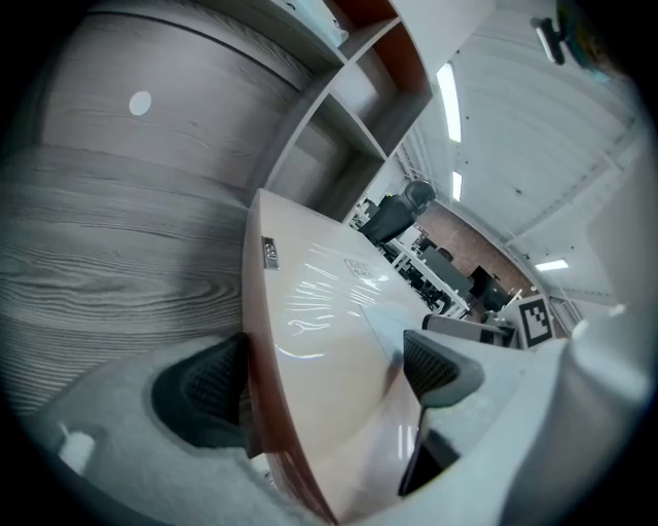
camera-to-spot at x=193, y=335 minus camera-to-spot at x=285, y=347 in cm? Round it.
2 cm
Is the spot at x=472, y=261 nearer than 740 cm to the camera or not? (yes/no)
yes
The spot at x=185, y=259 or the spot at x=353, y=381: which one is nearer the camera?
the spot at x=353, y=381
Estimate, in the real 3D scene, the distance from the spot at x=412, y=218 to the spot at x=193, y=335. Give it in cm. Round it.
123 cm
